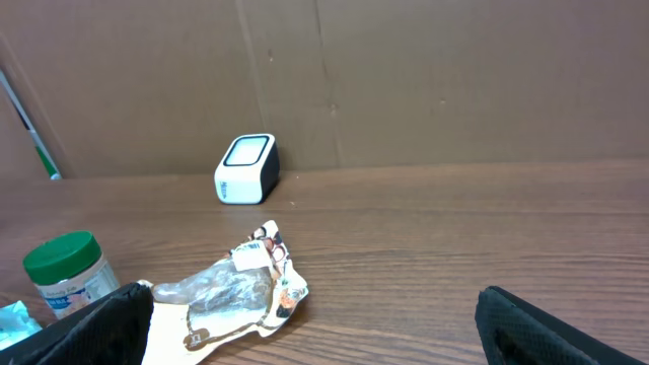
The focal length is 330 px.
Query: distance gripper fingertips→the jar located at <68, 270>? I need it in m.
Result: Estimated at 0.366 metres.
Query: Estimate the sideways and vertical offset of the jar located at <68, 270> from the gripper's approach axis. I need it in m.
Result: It's 0.266 metres left and 0.155 metres down.
